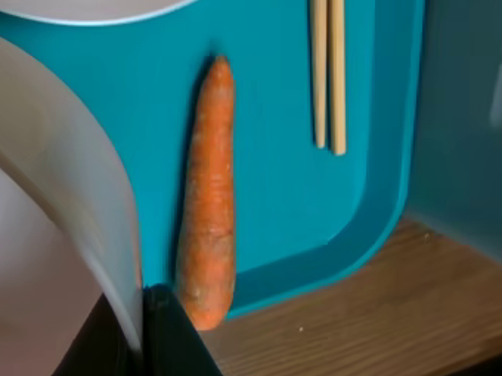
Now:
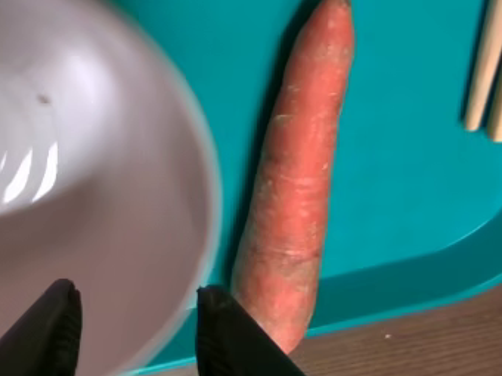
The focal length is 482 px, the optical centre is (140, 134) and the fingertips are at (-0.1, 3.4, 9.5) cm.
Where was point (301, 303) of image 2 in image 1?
[225, 269]
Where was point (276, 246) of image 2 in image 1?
[203, 227]
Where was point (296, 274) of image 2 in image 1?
[218, 247]
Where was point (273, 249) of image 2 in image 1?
[201, 230]
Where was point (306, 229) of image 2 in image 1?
[221, 212]
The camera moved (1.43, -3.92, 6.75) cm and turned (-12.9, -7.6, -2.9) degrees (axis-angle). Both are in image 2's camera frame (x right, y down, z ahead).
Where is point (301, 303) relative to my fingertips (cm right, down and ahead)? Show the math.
Same point in image 1: (225, 269)
Lens distortion: small
With the camera's turn undone = (225, 269) rotated by (12.9, 7.6, 2.9) degrees = (284, 165)
Shift in y = 165 − 303 = -138 px
Pixels from centre = 165 − 134 = 31 px
Depth = (focal length × move down − pixels from centre × move ahead) / shift = (482 × (-3.92) − 31 × 6.75) / (-138) = (-1889.44 − 209.25) / (-138) = -2098.69 / (-138) = 15.2 cm
Right of the camera = (x − centre x) × depth / focal length = (301 − 140) × 15.2 / 482 = 5.1 cm
Down from the camera = (y − centre y) × depth / focal length = (303 − 134) × 15.2 / 482 = 5.3 cm
Offset = (right, down, depth) − fingertips = (5.1, 5.3, 15.2) − (-0.1, 3.4, 9.5) = (5.2, 1.9, 5.7) cm
Between the fingers? no
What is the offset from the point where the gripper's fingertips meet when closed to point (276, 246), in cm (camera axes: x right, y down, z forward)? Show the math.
Same point in image 1: (203, 227)
Lens distortion: small
With the camera's turn undone = (203, 227) rotated by (12.9, 7.6, 2.9) degrees = (266, 123)
Shift in y = 123 − 246 = -123 px
Pixels from centre = 123 − 134 = -11 px
Depth = (focal length × move down − pixels from centre × move ahead) / shift = (482 × (-3.92) − (-11) × 6.75) / (-123) = (-1889.44 − (-74.25)) / (-123) = -1815.19 / (-123) = 14.8 cm
Right of the camera = (x − centre x) × depth / focal length = (276 − 140) × 14.8 / 482 = 4.2 cm
Down from the camera = (y − centre y) × depth / focal length = (246 − 134) × 14.8 / 482 = 3.4 cm
Offset = (right, down, depth) − fingertips = (4.2, 3.4, 14.8) − (-0.1, 3.4, 9.5) = (4.3, 0.0, 5.3) cm
Between the fingers? no
